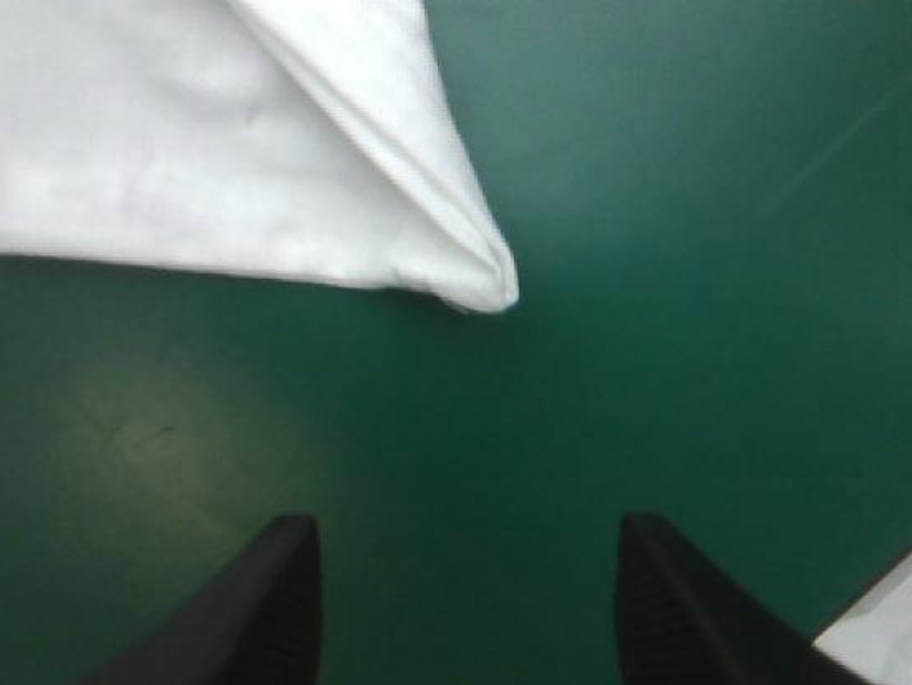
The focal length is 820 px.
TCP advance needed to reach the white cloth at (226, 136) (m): 0.069
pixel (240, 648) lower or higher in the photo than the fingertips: lower
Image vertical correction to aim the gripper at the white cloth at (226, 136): up
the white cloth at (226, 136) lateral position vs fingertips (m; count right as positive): -0.049
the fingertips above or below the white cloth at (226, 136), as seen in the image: below
